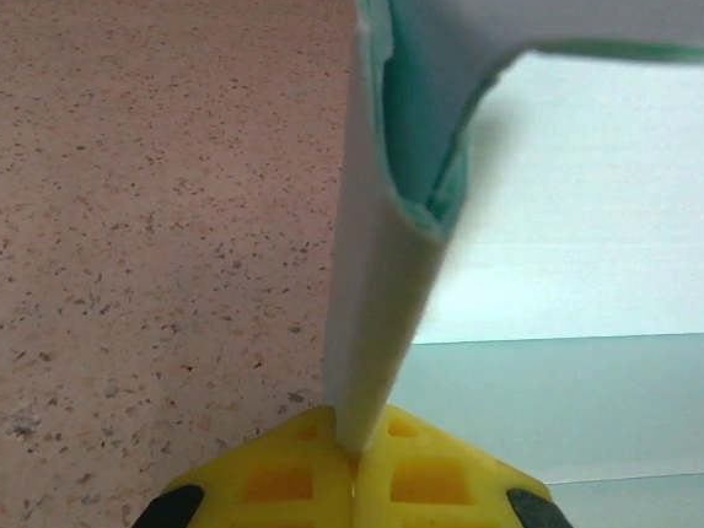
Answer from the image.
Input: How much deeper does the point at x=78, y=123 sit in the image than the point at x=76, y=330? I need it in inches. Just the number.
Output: 2.7
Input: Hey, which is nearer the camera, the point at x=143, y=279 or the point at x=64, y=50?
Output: point at x=143, y=279
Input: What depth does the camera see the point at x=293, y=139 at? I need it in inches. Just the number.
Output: 10.0
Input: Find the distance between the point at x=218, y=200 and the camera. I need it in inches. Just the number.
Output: 8.0
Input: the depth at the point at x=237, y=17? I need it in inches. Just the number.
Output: 13.8
